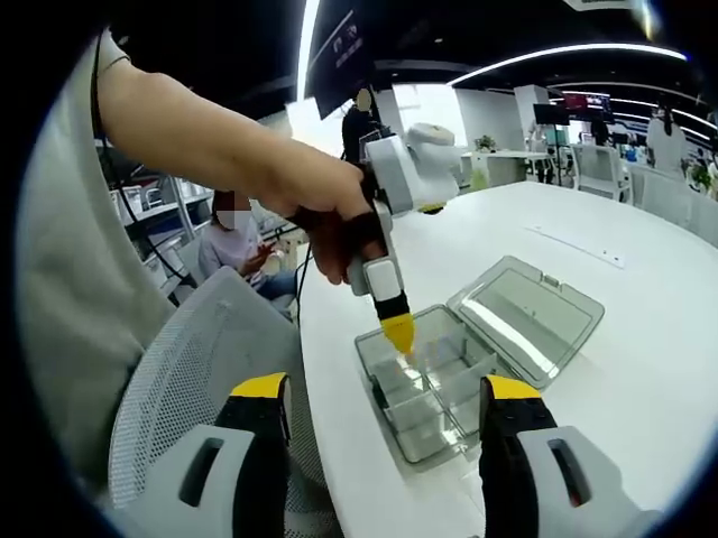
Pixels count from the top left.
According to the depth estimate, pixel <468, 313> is 26.8cm from the camera.
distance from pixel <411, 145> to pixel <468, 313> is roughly 20.0cm
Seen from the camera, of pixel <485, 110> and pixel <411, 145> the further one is pixel <485, 110>.
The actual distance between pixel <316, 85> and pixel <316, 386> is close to 131.7cm.
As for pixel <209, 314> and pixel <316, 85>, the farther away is pixel <316, 85>.
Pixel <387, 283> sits 17.5cm from the camera.
